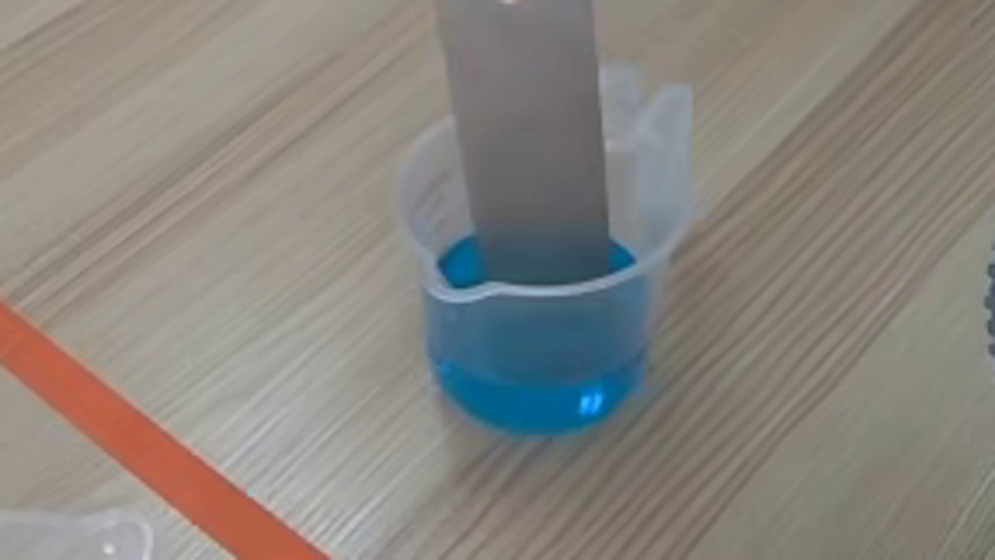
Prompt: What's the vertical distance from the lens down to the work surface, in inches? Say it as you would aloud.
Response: Fifteen inches.

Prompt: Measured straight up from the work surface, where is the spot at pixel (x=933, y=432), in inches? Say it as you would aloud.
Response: Zero inches.

